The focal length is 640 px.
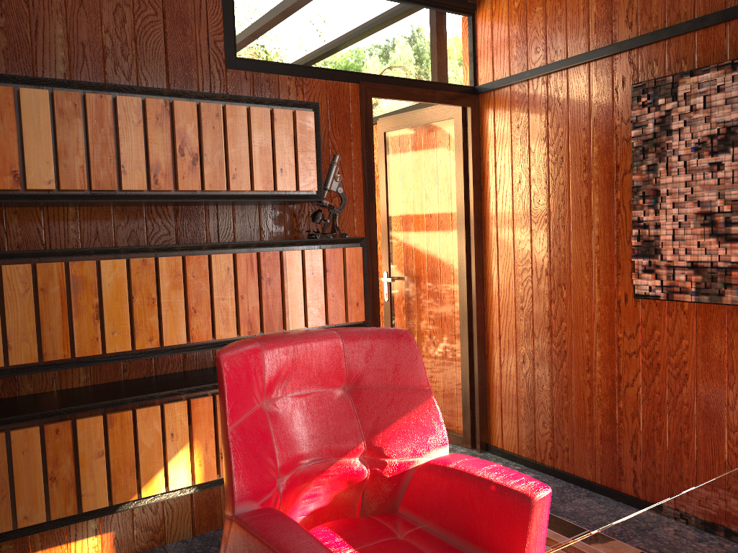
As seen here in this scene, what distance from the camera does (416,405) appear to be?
5.56ft

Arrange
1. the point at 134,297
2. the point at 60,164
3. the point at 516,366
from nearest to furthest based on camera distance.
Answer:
the point at 60,164 → the point at 134,297 → the point at 516,366

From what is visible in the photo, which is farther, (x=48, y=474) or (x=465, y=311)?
(x=465, y=311)

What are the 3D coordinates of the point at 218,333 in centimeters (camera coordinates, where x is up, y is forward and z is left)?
(-21, 233, 55)

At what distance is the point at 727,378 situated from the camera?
94.2 inches

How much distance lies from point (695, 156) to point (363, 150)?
140cm

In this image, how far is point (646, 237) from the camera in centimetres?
257

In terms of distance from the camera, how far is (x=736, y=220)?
226 cm

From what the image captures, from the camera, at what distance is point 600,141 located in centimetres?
278

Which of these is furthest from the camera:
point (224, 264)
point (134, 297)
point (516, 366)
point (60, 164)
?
point (516, 366)

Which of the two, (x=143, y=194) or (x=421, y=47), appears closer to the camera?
(x=143, y=194)

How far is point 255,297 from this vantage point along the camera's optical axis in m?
2.40

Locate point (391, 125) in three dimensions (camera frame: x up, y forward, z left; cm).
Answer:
(90, 380, -14)

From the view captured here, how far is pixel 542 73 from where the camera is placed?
9.85ft

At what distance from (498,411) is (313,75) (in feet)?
6.44

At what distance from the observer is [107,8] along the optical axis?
2.38 m

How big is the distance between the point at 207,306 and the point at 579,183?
1723 mm

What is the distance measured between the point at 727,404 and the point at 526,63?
5.81 ft

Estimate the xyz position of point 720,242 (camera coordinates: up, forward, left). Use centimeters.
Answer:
(12, 232, -128)

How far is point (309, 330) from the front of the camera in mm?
1773

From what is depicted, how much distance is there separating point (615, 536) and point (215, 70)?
2227 mm

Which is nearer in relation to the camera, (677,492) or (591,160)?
(677,492)

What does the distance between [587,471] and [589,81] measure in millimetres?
1774
